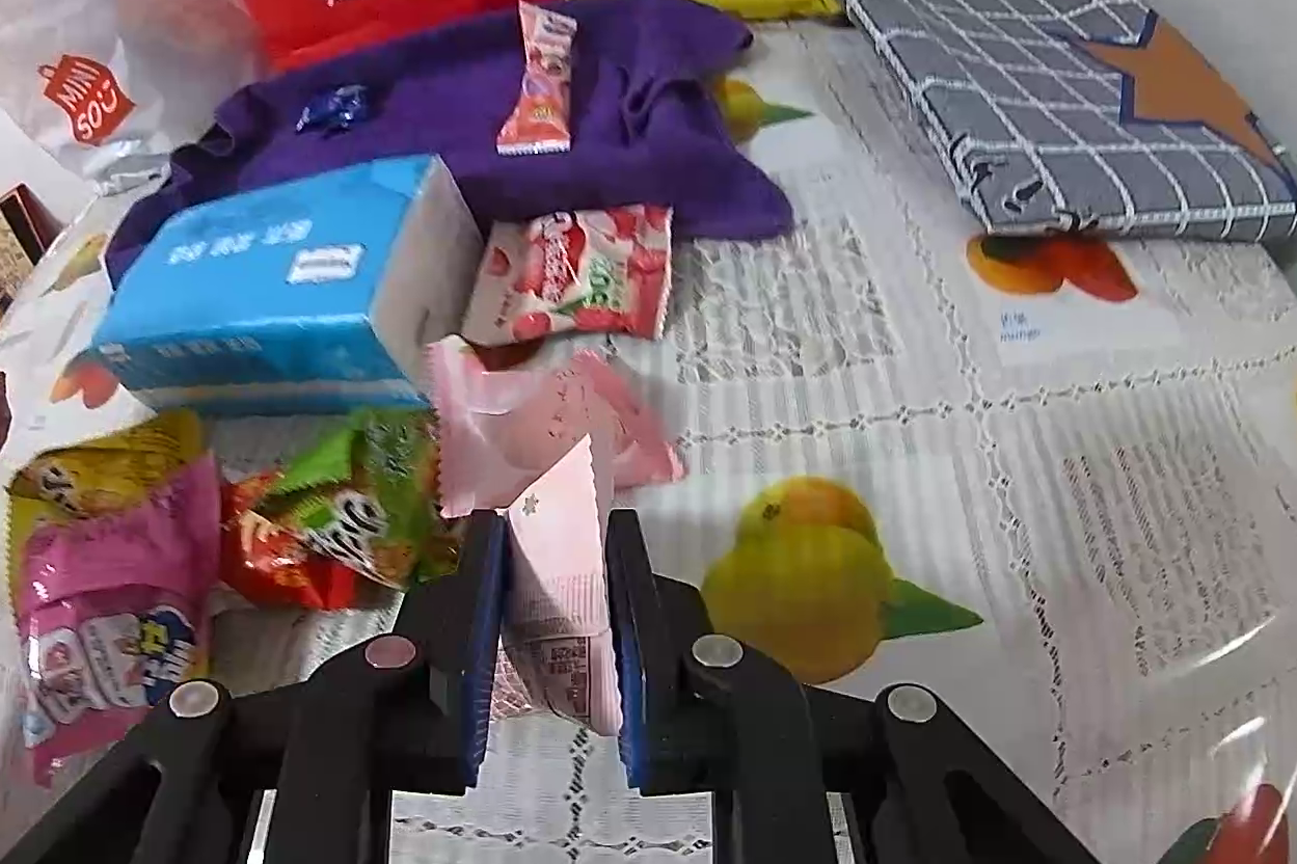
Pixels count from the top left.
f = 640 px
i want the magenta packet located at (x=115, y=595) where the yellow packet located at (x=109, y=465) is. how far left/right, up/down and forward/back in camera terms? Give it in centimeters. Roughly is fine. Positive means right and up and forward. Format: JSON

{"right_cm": -4, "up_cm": 3, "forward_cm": 6}

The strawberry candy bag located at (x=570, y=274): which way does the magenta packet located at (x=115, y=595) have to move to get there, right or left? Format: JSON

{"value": "right"}

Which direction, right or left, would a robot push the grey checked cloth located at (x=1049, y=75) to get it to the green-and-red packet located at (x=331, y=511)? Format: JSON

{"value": "left"}

